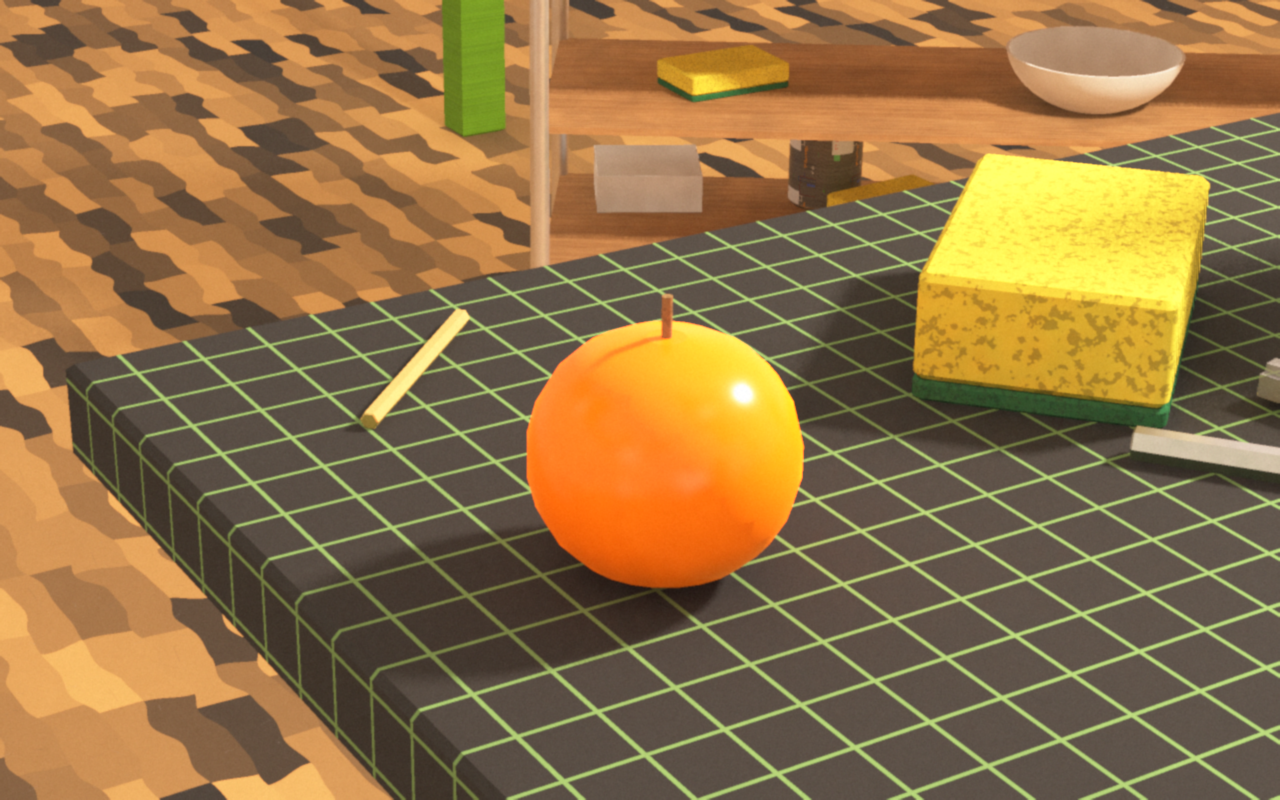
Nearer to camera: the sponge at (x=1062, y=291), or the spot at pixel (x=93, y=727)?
sponge at (x=1062, y=291)

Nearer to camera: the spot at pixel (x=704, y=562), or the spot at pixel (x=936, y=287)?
spot at pixel (x=704, y=562)

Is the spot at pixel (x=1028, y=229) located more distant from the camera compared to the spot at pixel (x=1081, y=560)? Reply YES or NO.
YES

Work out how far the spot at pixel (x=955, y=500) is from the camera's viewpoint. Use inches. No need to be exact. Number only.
25

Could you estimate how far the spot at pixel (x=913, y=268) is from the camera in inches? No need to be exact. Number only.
31

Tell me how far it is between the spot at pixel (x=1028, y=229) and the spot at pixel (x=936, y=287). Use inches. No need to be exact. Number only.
2

